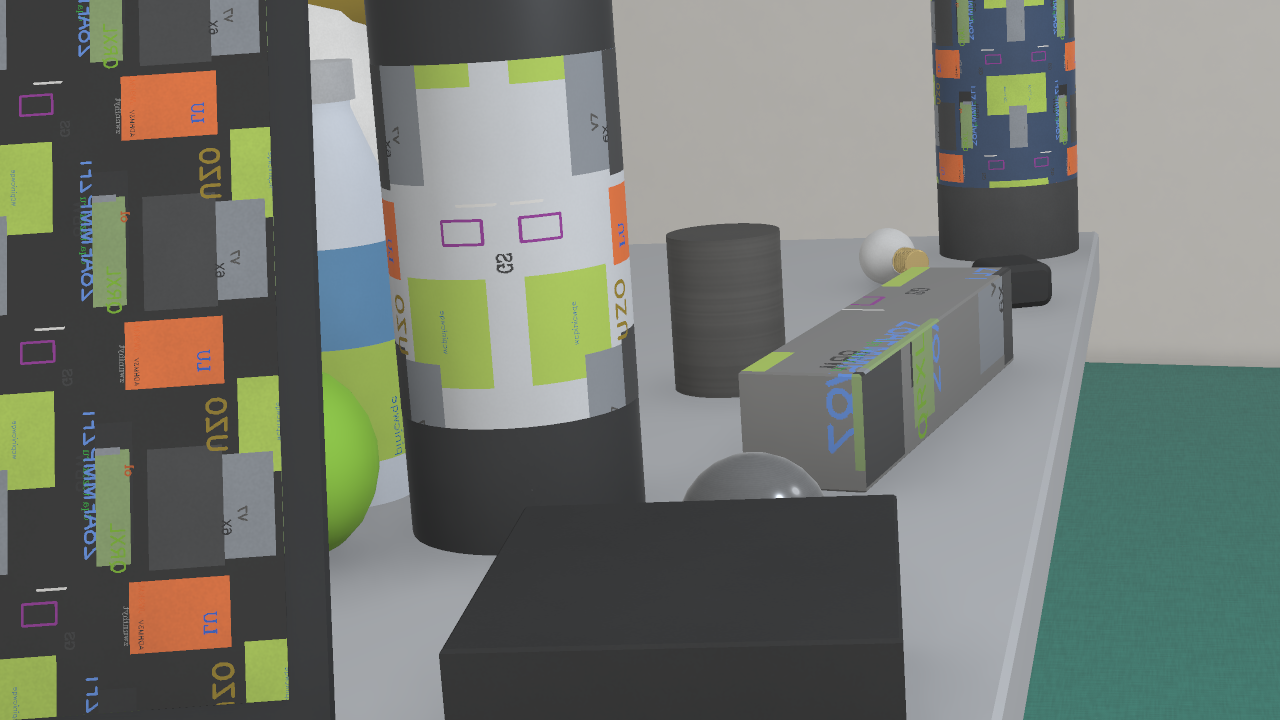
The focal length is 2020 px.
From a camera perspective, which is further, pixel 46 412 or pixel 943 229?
pixel 943 229

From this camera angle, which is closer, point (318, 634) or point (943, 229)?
point (318, 634)

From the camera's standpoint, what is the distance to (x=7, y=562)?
0.461 metres

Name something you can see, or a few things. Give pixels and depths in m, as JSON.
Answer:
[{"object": "bulb", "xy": [889, 255], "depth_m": 1.019}, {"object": "cylinder", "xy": [723, 303], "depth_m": 0.802}]

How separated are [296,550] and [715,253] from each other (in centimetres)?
36.4

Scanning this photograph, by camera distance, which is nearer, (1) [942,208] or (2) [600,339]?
(2) [600,339]

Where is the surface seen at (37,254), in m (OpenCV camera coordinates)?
(-0.142, -0.025, 0.477)

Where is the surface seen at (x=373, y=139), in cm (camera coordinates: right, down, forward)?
(-11.4, -9.5, 86.8)

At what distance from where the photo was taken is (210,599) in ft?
1.505

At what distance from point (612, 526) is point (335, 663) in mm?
91

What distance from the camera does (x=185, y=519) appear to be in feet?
1.519

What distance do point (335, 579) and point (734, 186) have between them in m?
3.832

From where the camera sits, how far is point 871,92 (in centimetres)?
422.6

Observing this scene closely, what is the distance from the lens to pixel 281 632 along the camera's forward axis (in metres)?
0.457

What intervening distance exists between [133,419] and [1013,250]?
2.275 feet

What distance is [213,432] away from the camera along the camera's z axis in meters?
0.467

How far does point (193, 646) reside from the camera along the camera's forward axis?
456 mm

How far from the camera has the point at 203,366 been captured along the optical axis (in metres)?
0.471
